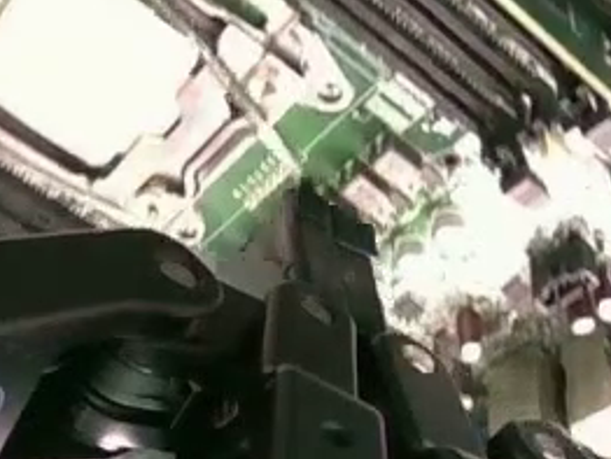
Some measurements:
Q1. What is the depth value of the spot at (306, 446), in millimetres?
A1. around 87 mm

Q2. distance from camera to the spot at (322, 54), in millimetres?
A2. around 198 mm

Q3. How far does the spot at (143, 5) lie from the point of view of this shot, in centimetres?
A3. around 18.8 cm

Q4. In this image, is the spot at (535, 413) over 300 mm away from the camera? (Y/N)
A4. N

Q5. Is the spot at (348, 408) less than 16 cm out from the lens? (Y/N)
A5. Y

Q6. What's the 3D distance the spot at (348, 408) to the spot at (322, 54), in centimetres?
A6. around 11.5 cm

